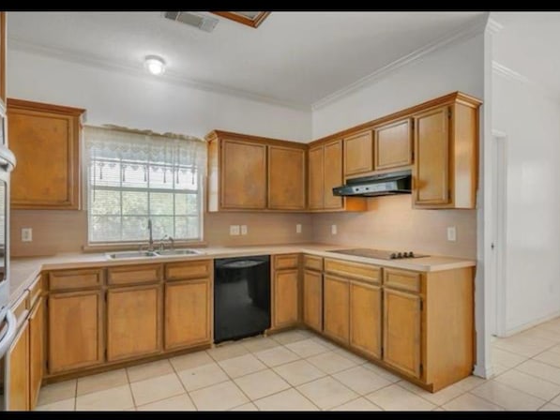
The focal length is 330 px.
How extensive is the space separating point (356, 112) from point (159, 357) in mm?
3223

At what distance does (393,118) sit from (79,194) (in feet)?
9.19

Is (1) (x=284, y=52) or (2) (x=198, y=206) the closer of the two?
(1) (x=284, y=52)

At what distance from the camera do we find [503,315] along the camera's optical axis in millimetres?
3384

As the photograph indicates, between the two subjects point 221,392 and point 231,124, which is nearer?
point 221,392

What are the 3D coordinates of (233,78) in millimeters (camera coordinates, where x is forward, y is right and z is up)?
(3503, -507, 1417)

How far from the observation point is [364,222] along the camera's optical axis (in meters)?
3.63

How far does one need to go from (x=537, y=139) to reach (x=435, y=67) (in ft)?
6.10

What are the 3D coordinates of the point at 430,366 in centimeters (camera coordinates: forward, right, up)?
(232, 105, -110)

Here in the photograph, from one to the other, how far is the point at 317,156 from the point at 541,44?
223cm

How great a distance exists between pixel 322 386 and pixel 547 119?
13.2ft

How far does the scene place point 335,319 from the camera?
3.10 m

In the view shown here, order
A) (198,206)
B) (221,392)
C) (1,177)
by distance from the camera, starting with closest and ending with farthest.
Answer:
(1,177) < (221,392) < (198,206)

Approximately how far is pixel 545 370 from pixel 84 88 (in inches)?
184

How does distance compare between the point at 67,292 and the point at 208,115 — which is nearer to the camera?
the point at 67,292

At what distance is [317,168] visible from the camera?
3.89 m

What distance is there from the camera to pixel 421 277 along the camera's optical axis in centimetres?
235

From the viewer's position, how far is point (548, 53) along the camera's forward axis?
305cm

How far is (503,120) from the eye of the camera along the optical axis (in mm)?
3372

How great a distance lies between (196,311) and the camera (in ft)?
9.65

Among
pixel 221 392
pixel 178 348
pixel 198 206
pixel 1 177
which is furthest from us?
pixel 198 206

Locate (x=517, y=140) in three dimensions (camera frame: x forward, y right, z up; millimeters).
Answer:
(3540, 2527, 744)

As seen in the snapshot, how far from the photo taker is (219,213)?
3729mm
